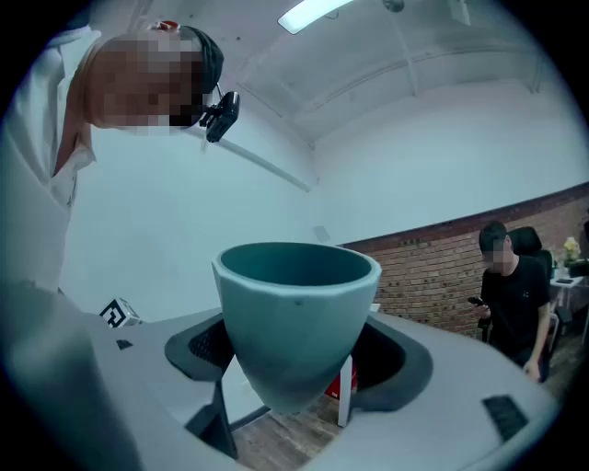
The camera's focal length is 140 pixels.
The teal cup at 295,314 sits 0.048 metres from the camera.
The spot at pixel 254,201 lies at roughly 1.008 metres from the camera.
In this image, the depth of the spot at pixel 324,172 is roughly 1.715 metres.
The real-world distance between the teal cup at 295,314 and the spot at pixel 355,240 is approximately 1.497 metres.
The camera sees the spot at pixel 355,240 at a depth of 1.403 metres.
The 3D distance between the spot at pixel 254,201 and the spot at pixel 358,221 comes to 1.058 metres.
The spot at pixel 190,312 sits 0.556 metres from the camera.
